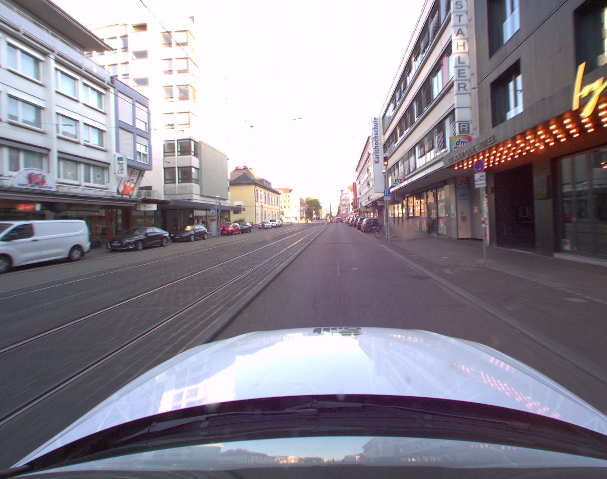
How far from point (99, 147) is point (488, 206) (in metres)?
25.6

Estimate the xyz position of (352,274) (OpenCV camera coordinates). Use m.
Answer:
(1.39, 0.93, 8.09)

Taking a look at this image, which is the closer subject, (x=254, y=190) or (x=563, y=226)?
(x=563, y=226)

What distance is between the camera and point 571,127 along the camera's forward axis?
625 cm

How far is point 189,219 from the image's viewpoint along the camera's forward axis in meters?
36.9

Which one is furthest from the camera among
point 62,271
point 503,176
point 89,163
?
point 89,163

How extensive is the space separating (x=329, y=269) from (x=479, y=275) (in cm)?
413

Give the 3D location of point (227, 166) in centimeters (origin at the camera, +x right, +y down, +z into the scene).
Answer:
(-1127, -1104, 4559)

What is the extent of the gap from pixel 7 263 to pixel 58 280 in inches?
166

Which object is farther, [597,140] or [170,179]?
[170,179]

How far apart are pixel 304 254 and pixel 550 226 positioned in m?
8.90

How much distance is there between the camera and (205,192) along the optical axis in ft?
125

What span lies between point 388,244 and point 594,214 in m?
9.72

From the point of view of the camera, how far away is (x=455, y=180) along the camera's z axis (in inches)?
601

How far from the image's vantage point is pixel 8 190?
1474 centimetres

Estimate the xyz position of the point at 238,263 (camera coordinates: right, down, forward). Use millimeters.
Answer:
(-2206, 785, 10654)

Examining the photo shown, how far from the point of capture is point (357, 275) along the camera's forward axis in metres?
7.93

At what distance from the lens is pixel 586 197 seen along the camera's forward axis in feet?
24.5

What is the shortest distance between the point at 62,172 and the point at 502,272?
24.2 meters

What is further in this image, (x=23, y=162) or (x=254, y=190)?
(x=254, y=190)

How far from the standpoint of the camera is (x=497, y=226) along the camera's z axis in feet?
37.7

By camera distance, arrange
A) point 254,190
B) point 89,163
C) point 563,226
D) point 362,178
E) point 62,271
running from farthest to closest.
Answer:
point 362,178 > point 254,190 > point 89,163 > point 62,271 > point 563,226

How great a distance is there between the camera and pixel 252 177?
212ft
